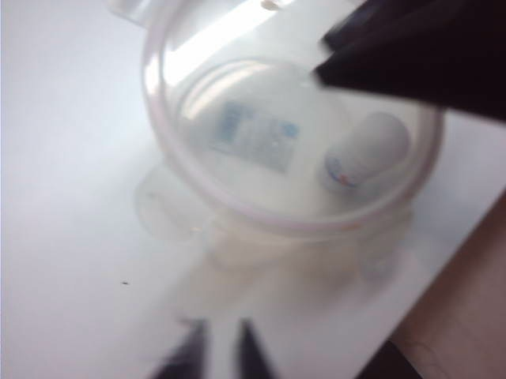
The axial distance from the jaws to the lid at (278,148) is 177 millimetres.
Horizontally, the lid at (278,148) is offset from the gripper to the right.
